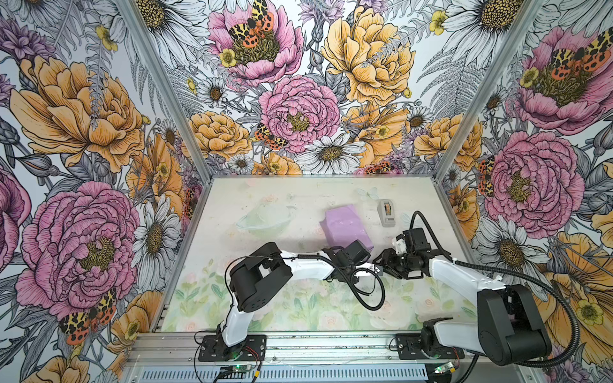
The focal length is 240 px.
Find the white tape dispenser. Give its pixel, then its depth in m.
(384, 208), 1.061 m
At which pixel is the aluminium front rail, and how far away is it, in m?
(165, 349), 0.763 m
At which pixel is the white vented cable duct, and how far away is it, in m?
(292, 374), 0.714 m
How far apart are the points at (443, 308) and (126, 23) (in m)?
1.374
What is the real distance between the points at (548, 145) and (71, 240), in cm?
127.8
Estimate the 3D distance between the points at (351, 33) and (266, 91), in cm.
36.8
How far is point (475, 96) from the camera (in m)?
0.967
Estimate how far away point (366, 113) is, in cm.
102.9
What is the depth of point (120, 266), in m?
0.714
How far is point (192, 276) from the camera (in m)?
0.908
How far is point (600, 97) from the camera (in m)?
0.575
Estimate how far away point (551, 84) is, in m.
0.691
